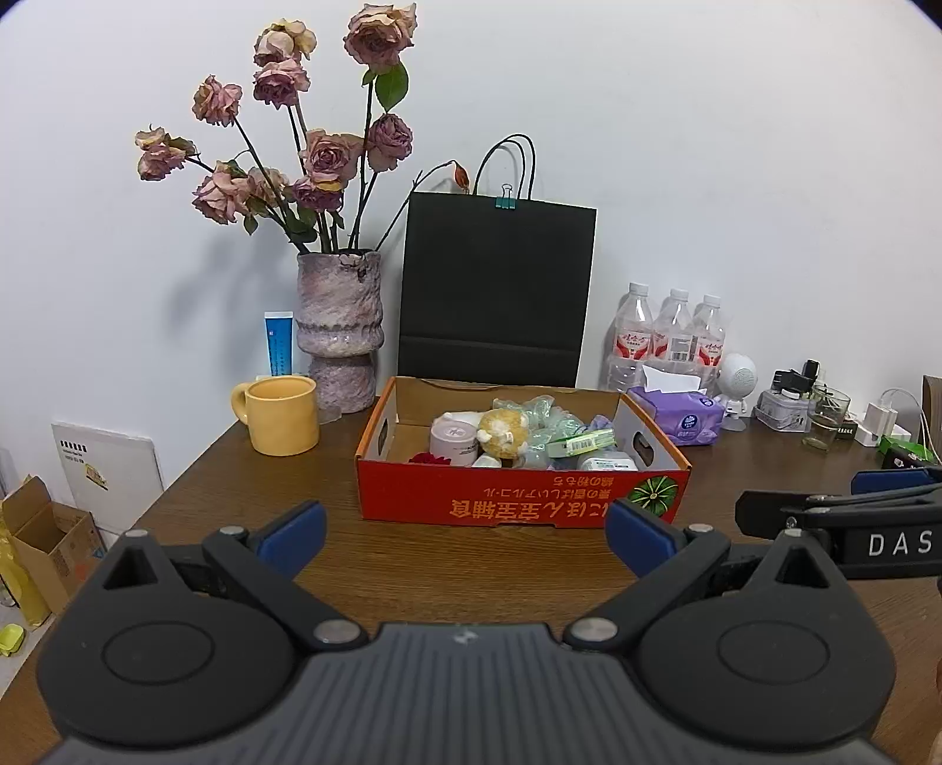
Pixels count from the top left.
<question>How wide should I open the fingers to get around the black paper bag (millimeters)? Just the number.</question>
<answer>252</answer>
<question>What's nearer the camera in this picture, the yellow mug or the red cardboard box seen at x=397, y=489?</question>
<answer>red cardboard box</answer>
